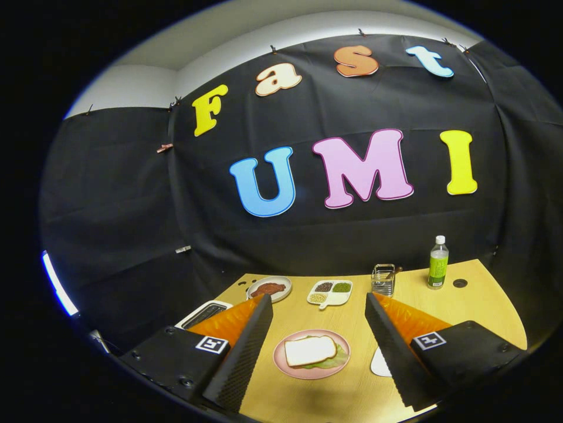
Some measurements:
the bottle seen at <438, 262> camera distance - 40.4 cm
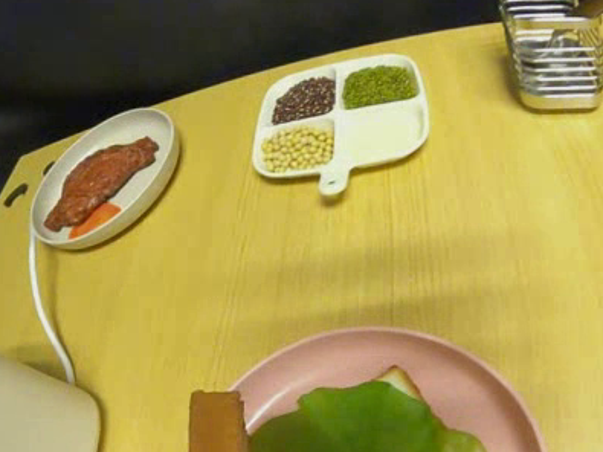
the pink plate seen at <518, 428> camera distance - 21.8 cm
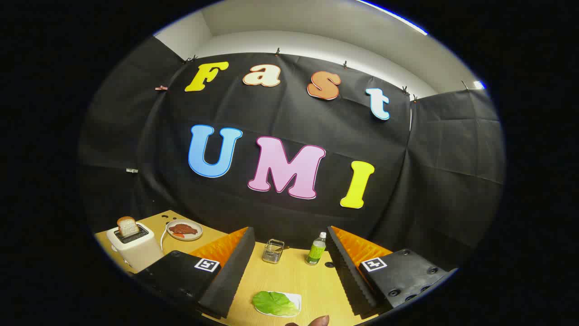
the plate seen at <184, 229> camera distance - 54.3 cm
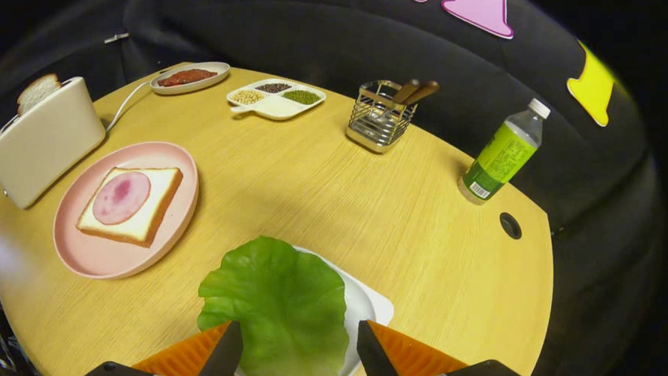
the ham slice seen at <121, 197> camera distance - 19.5 cm
